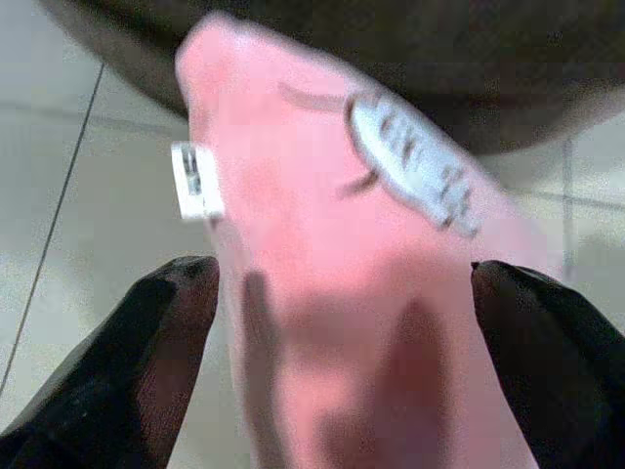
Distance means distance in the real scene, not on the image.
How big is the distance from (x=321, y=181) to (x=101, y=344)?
0.10m

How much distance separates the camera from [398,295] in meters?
0.13

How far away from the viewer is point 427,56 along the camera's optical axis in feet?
0.69

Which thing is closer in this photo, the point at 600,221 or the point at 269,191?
the point at 269,191

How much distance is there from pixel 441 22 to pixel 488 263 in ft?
0.46

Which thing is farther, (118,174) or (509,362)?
(118,174)

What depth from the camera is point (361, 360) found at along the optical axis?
120 millimetres

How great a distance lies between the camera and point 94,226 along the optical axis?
43.3cm

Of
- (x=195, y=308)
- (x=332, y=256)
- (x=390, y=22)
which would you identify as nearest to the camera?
(x=195, y=308)

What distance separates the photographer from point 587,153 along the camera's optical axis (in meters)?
0.50

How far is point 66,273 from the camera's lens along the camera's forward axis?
1.391ft

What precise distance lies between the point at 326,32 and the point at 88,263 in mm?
362

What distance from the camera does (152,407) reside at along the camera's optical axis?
0.220ft

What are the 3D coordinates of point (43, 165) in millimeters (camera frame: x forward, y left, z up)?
(443, 312, 82)

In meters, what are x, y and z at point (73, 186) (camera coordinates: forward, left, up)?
(0.440, 0.276, 0.059)

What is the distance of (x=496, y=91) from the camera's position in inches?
9.47

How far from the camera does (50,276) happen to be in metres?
0.42

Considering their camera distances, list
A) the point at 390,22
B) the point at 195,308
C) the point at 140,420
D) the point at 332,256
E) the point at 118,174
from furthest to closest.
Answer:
the point at 118,174 → the point at 390,22 → the point at 332,256 → the point at 195,308 → the point at 140,420

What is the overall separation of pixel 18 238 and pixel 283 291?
0.43 m

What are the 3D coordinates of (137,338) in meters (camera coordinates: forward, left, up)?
(0.066, 0.030, -0.017)

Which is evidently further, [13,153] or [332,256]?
[13,153]

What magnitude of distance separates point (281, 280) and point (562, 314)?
0.277ft

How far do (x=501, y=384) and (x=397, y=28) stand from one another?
170 mm
